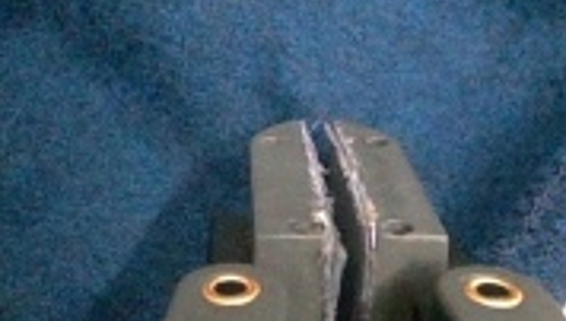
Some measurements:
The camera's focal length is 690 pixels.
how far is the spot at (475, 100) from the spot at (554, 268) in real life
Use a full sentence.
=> The distance separating the spot at (554, 268) and the spot at (475, 100) is roughly 43 mm.
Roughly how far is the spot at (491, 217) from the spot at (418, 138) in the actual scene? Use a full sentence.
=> Measured point to point, the spot at (491, 217) and the spot at (418, 138) are 23 mm apart.
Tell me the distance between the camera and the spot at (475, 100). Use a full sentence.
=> Looking through the camera, the spot at (475, 100) is about 142 mm away.
